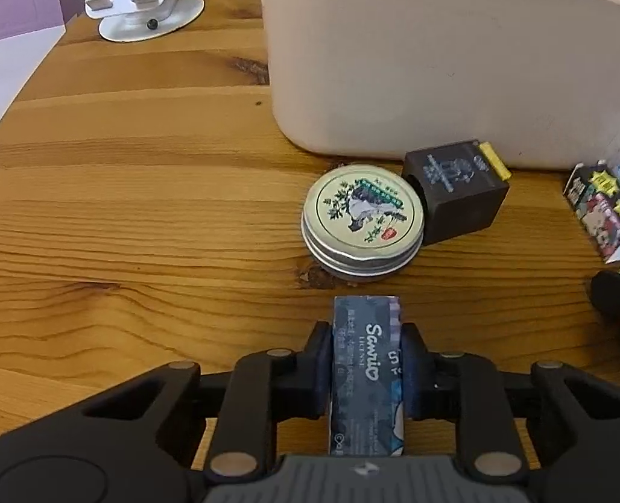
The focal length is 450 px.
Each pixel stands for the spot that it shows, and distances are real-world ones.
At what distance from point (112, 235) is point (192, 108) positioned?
9.8cm

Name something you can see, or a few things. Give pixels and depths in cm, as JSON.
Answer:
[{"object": "round tin", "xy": [362, 218], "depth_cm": 18.8}, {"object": "worktop", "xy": [124, 206], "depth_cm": 21.9}, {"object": "dark carton", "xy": [366, 374], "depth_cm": 12.6}]

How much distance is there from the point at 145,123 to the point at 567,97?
234 millimetres

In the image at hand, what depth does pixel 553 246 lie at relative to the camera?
204 millimetres

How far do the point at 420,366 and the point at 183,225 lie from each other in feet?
0.468

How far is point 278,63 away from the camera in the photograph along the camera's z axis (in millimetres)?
190

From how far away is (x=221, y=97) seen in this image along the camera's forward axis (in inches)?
10.56

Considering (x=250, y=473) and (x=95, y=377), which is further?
(x=95, y=377)

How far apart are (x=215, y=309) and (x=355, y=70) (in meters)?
0.116

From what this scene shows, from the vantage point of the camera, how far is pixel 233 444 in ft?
0.226

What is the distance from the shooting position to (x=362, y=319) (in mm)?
137

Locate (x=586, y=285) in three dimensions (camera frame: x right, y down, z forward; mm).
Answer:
(134, 18, 190)

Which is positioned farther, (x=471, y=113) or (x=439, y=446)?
(x=471, y=113)

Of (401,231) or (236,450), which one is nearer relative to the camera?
(236,450)

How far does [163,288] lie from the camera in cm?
19.3

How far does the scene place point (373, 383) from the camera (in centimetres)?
12.4

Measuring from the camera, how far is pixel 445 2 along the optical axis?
14.0cm

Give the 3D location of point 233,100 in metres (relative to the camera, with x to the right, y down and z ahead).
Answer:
(-0.049, -0.092, 0.265)
